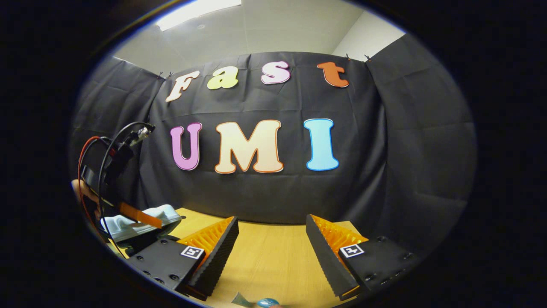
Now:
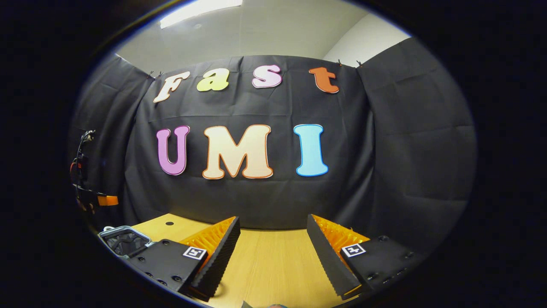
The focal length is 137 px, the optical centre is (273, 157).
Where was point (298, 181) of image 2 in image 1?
[309, 176]
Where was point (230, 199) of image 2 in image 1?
[241, 193]
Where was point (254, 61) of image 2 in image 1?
[262, 58]
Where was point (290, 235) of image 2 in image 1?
[299, 230]
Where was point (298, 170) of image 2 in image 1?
[308, 164]
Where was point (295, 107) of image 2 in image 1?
[305, 102]
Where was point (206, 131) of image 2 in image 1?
[217, 128]
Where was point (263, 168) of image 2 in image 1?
[274, 162]
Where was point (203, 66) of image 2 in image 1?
[212, 65]
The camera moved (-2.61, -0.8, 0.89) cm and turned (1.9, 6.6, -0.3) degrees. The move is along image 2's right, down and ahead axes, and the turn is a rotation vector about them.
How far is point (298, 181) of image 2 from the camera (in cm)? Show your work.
Match in image 1: (309, 176)
Lens distortion: small
Without the rotation = (309, 176) rotated by (-1.9, -6.6, 0.3) degrees = (293, 180)
Parallax in x = 293 − 298 = -5 px, too small to triangulate
Estimated depth ≈ 66.3 cm
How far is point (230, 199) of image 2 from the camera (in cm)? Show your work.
Match in image 1: (241, 193)
Lens distortion: too large to triangulate
Estimated depth ≈ 64.0 cm
